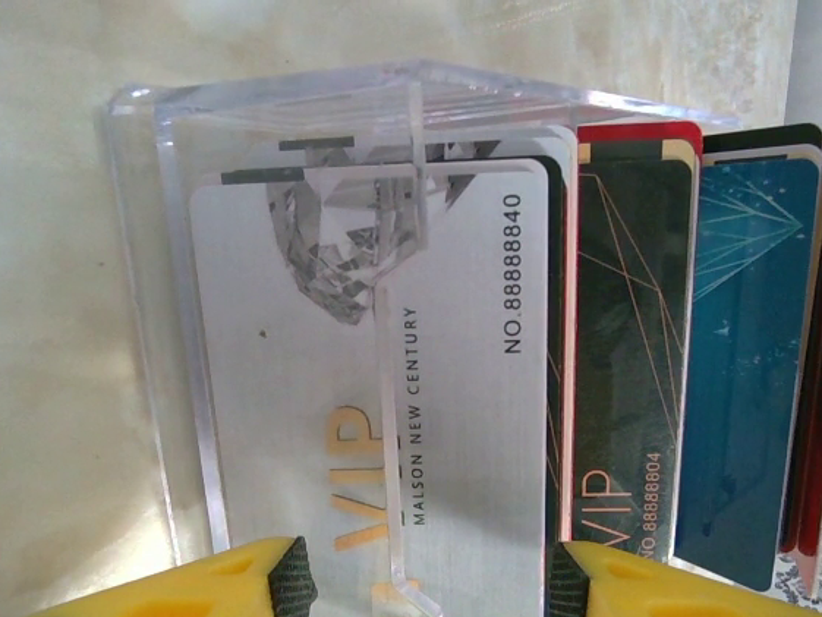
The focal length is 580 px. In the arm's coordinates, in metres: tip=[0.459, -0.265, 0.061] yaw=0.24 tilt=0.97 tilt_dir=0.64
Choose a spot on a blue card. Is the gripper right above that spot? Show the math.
Blue card: pixel (755, 235)
Spot straight below the gripper: (376, 547)
Gap right in the picture ≈ 0.054 m
Gap up in the picture ≈ 0.055 m
Picture right, in the arm's axes = (cos(yaw), sin(yaw)) = (cos(0.24), sin(0.24)) = (0.971, 0.238)
Picture up, in the arm's axes = (-sin(yaw), cos(yaw)) = (-0.238, 0.971)
Move = gap right × picture right + gap up × picture up = 0.054 × (0.971, 0.238) + 0.055 × (-0.238, 0.971) = (0.039, 0.066) m
Target = tip + move = (0.459, -0.265) + (0.039, 0.066) = (0.498, -0.199) m
Distance to move = √(0.039² + 0.066²) = 0.077 m
Lined up (within 0.02 m)? 0.077 ≥ 0.02, so no
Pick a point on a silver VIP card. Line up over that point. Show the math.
Silver VIP card: pixel (296, 249)
Spot straight below the gripper: (376, 547)
Gap right in the picture ≈ -0.009 m
Gap up in the picture ≈ 0.051 m
Picture right, in the arm's axes = (cos(yaw), sin(yaw)) = (cos(0.24), sin(0.24)) = (0.971, 0.238)
Picture up, in the arm's axes = (-sin(yaw), cos(yaw)) = (-0.238, 0.971)
Move = gap right × picture right + gap up × picture up = -0.009 × (0.971, 0.238) + 0.051 × (-0.238, 0.971) = (-0.021, 0.047) m
Target = tip + move = (0.459, -0.265) + (-0.021, 0.047) = (0.438, -0.218) m
Distance to move = √((-0.021)² + 0.047²) = 0.051 m
Already lined up (within 0.02 m)? 0.051 ≥ 0.02, so no
